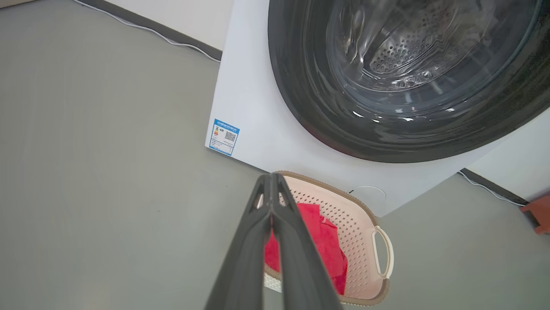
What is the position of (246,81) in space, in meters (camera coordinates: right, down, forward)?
(-0.062, -0.181, 0.467)

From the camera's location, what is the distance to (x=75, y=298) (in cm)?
35.0

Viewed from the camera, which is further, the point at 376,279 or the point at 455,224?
the point at 455,224

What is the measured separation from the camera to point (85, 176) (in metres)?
0.497

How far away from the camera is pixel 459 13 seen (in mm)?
335

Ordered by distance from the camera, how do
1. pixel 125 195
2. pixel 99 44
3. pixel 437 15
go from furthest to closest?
pixel 99 44
pixel 125 195
pixel 437 15

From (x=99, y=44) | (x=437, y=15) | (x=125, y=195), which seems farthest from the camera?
(x=99, y=44)

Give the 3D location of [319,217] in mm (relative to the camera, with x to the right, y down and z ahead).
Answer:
(112, 138, 539)

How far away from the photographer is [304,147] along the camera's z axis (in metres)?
0.556

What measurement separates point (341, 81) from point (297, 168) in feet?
0.899

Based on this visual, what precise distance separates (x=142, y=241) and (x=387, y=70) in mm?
631

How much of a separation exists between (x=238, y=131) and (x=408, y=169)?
455 mm

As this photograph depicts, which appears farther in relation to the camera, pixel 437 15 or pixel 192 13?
pixel 192 13

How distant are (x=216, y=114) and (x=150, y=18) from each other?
100.5cm

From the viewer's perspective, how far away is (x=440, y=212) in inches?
38.79

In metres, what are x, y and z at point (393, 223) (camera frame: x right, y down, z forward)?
(0.460, 0.232, 0.814)

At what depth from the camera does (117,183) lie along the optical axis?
51.6cm

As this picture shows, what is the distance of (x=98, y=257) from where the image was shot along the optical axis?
1.328 ft

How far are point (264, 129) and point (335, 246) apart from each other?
1.145ft

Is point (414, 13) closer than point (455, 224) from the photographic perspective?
Yes

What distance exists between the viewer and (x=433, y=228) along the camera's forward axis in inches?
35.05

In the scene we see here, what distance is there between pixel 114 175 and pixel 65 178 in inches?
3.96

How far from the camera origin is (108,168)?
531 mm
